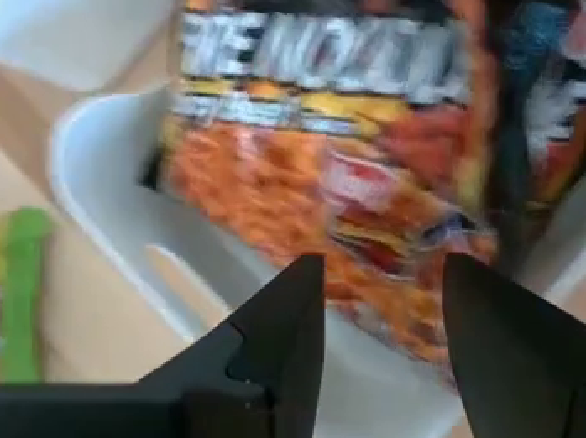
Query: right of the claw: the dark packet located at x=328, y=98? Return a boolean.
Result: False
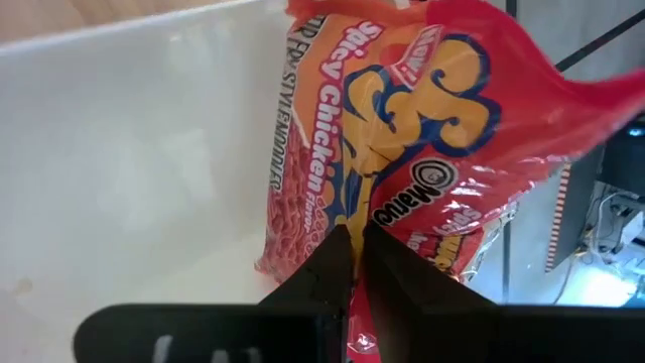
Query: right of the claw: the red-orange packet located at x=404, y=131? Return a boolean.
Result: True
